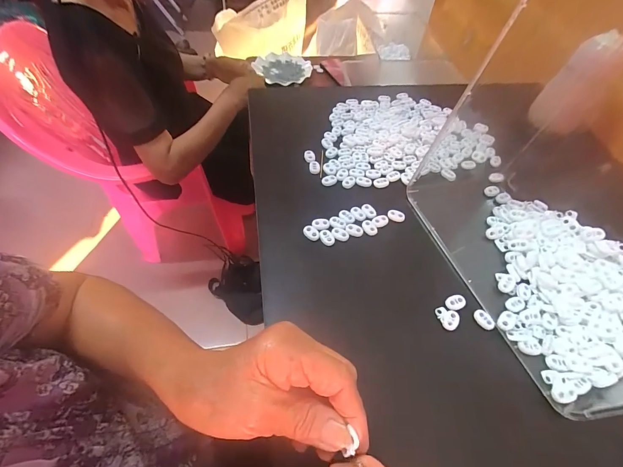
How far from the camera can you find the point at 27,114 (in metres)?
0.759

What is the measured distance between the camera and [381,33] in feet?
5.155

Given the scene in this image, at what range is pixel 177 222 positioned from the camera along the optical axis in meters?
1.062

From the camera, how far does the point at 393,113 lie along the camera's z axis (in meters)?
0.534

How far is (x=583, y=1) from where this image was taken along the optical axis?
2.736 ft

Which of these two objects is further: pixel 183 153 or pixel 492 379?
pixel 183 153

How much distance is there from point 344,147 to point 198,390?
15.45 inches

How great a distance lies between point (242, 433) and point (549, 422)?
0.944 feet

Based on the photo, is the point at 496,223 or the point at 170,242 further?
the point at 170,242

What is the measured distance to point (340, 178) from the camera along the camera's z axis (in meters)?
0.450

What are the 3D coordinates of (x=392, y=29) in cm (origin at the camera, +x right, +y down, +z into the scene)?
(30.9, -78.0, 119.9)

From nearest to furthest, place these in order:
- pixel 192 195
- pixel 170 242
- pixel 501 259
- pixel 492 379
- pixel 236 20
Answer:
pixel 492 379 < pixel 501 259 < pixel 192 195 < pixel 170 242 < pixel 236 20

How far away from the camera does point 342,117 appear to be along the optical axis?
53.0cm

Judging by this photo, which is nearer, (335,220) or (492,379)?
(492,379)

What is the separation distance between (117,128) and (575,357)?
0.869 metres

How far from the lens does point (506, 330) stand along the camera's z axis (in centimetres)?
32.6

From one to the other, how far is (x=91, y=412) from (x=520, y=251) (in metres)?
0.455

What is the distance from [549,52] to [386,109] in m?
0.831

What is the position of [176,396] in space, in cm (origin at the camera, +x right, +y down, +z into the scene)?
(-8.0, 9.7, 18.6)

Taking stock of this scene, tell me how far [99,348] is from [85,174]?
673 millimetres

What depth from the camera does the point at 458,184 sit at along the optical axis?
1.443 feet

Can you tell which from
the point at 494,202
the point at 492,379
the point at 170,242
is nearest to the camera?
the point at 492,379

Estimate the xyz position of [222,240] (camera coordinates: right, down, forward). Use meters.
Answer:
(-0.323, 0.024, 1.137)
